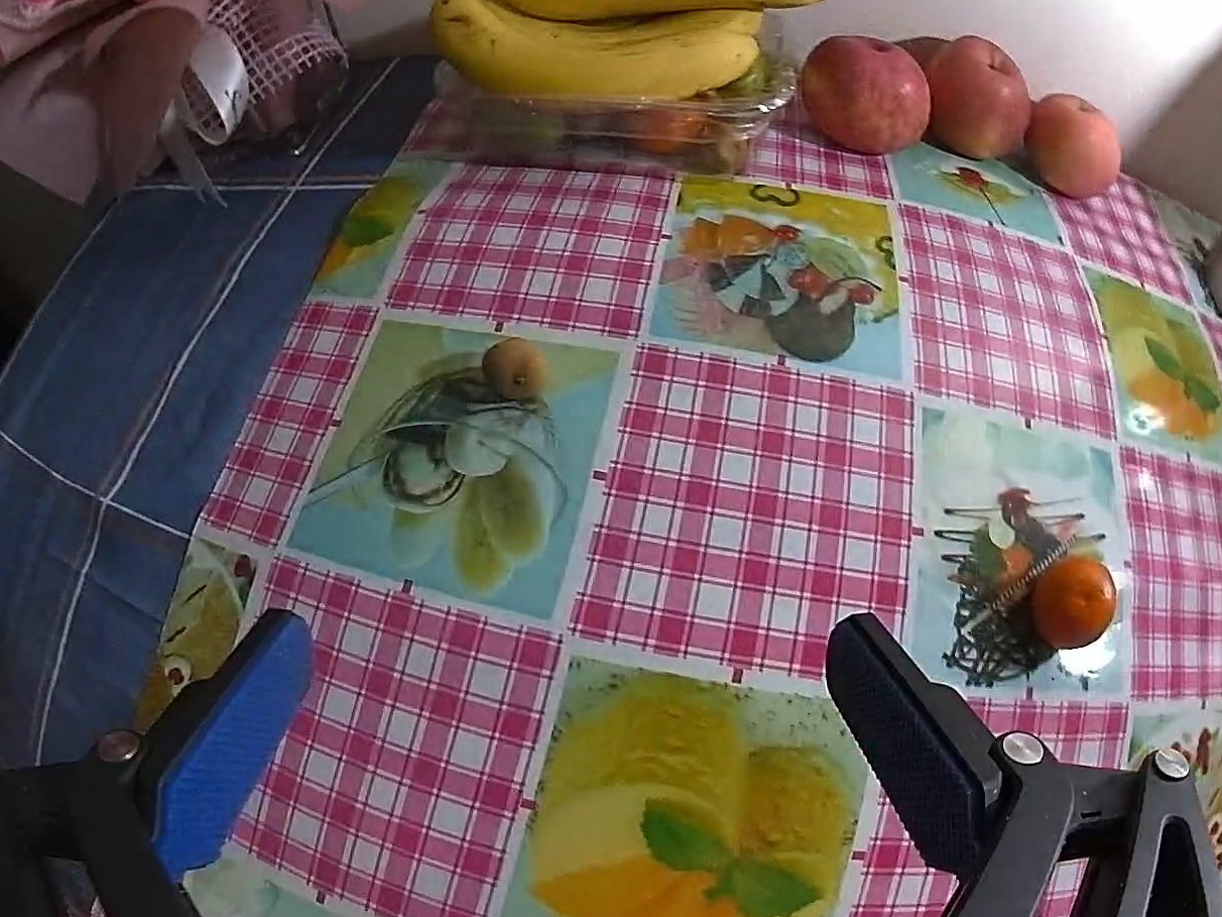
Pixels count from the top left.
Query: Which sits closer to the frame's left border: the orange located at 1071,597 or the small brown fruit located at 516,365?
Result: the small brown fruit
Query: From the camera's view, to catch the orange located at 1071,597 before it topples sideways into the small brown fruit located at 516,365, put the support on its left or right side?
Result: left
